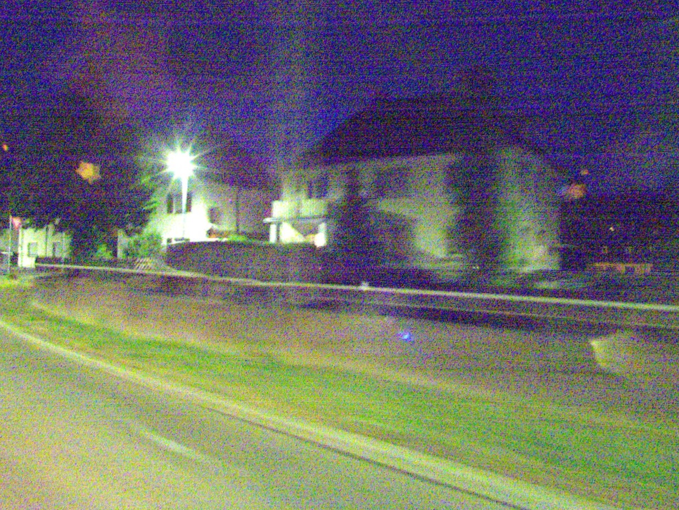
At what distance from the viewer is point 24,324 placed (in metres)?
9.43

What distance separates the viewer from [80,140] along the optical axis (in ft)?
60.3

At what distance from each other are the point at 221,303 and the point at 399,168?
19427mm

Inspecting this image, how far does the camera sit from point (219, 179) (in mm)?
34017

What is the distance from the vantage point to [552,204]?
27.9m

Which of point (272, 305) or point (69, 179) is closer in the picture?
point (272, 305)

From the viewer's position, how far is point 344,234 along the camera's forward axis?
77.6 feet

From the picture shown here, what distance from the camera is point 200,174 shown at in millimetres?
34026

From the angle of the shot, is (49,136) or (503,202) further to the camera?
(49,136)

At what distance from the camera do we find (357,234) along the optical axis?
23.7 m

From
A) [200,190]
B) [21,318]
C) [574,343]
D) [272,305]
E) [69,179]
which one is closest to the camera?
[272,305]

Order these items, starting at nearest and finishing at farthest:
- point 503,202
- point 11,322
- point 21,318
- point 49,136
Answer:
1. point 11,322
2. point 21,318
3. point 503,202
4. point 49,136

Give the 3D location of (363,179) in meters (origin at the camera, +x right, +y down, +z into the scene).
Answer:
(1.19, -3.66, 26.53)

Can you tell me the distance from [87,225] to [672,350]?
57.9 feet

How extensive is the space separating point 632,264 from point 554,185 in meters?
57.3

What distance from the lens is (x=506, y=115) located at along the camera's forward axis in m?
13.6

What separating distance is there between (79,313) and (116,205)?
10.4 meters

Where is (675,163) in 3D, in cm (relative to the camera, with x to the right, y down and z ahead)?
(281, -75, 479)

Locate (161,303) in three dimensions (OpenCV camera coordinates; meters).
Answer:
(-2.63, 0.70, 7.63)

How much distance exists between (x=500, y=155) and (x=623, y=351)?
5.09 meters

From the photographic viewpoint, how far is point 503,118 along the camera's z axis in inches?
535

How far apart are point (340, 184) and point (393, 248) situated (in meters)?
4.34

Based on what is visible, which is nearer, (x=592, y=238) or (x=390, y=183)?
(x=390, y=183)
